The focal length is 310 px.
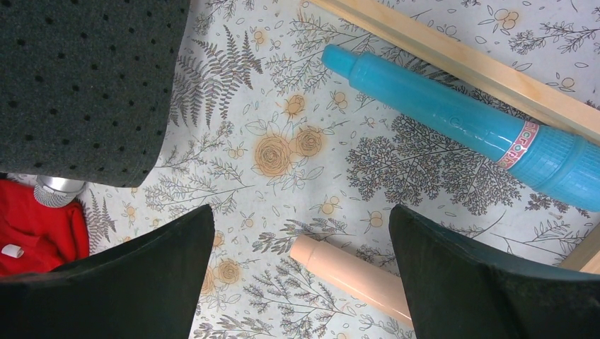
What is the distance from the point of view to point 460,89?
252 mm

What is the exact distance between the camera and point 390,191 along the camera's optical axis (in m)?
0.277

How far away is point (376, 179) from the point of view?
0.920 ft

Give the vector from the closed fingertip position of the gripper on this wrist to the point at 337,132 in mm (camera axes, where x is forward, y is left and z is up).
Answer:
(140, -33, 57)

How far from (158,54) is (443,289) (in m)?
0.287

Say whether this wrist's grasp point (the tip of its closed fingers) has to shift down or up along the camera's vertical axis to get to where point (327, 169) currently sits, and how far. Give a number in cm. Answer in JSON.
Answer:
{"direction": "up", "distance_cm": 2.1}

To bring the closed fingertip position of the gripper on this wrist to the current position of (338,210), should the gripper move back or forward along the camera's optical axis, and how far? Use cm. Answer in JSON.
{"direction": "forward", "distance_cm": 14.5}

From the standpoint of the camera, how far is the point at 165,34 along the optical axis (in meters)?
0.275

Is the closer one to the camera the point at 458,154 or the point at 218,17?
the point at 458,154

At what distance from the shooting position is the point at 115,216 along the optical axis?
1.304 ft

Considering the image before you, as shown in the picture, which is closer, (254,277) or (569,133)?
(569,133)

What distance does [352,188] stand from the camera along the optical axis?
0.945ft

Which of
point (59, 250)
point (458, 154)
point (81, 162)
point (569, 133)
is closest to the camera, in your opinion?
point (569, 133)

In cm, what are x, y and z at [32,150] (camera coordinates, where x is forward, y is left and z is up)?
(19.9, 17.8, 1.5)

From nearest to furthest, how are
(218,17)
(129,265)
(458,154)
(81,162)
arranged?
(129,265) < (81,162) < (458,154) < (218,17)

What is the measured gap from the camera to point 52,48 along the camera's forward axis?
0.195m

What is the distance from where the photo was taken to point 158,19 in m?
0.263

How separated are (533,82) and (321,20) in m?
0.182

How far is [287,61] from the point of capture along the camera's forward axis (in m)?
0.303

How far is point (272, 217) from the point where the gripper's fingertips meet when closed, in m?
0.174

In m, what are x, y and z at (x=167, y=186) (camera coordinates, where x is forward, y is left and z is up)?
(0.365, 0.162, -0.016)

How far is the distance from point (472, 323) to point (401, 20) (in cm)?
21.4

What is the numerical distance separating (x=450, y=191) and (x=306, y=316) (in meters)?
0.187

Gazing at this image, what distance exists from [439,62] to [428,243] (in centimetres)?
18.2

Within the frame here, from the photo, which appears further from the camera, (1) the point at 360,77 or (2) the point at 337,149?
(2) the point at 337,149

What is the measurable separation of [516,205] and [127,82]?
0.331m

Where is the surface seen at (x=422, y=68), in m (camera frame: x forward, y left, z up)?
(0.261, -0.102, 0.090)
